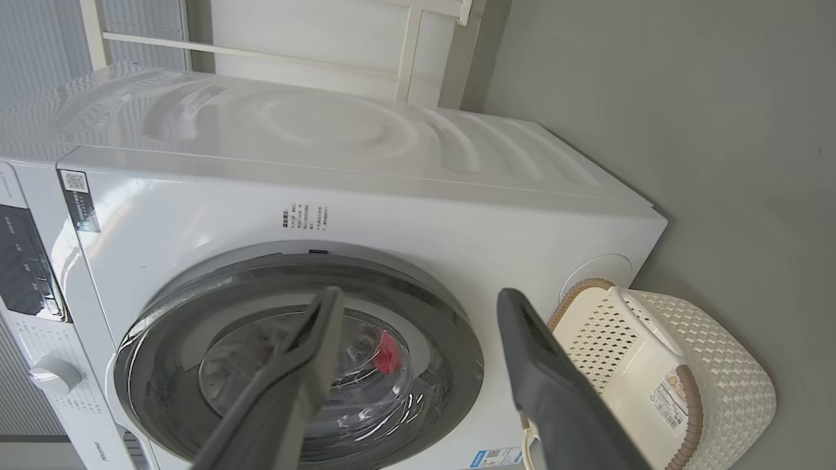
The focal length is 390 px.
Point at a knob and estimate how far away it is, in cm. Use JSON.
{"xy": [54, 374], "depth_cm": 46.5}
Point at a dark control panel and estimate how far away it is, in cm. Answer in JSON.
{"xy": [11, 261], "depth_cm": 39.6}
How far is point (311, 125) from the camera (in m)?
0.542
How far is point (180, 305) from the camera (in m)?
0.401
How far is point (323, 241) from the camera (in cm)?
43.1
